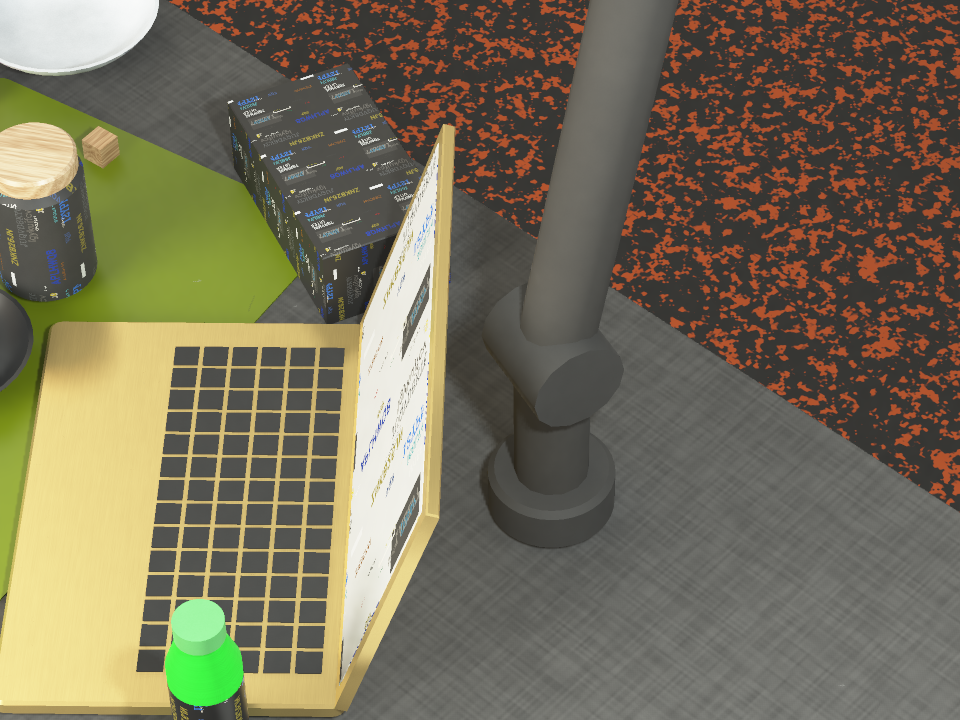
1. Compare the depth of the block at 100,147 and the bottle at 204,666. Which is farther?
the block
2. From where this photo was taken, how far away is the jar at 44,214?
2.00 m
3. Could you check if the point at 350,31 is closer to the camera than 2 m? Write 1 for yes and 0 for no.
0
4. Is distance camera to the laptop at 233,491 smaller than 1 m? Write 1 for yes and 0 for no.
0
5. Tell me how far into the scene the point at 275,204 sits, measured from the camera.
2.07 m
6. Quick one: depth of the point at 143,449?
1.96 m
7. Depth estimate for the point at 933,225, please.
3.30 m
